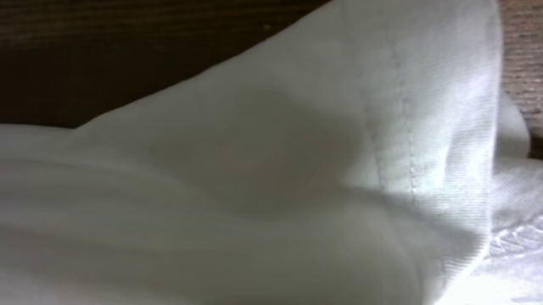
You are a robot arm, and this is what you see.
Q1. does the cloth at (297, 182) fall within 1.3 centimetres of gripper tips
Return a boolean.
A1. false

